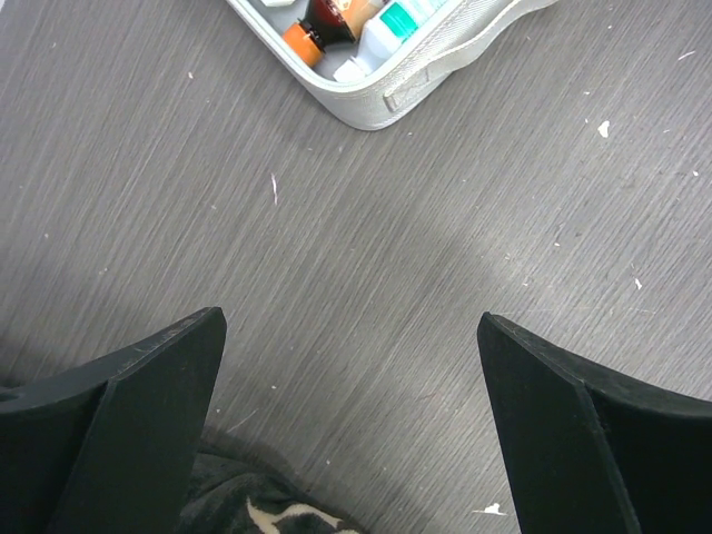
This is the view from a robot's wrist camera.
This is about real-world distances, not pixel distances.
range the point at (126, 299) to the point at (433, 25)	12.9 inches
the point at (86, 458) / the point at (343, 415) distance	11.1 inches
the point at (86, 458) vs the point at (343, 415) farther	the point at (343, 415)
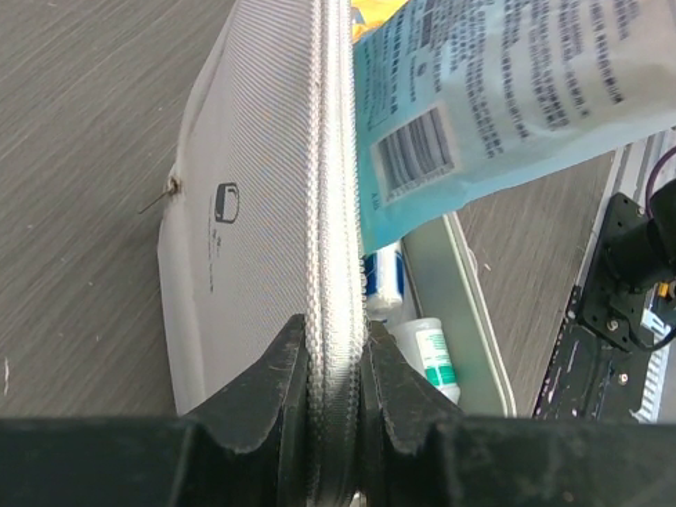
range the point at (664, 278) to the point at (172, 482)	24.7 inches
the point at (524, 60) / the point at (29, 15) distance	19.7 inches
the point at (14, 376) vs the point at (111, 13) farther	the point at (111, 13)
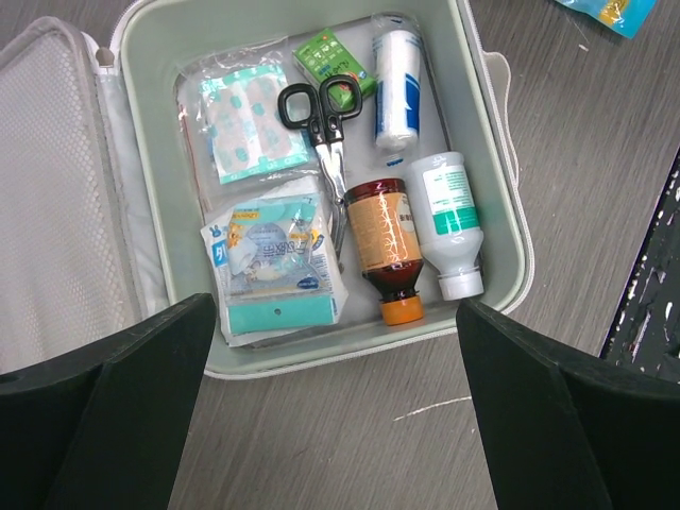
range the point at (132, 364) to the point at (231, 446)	10.7 inches
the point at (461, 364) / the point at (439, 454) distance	2.8 inches
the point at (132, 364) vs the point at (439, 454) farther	the point at (439, 454)
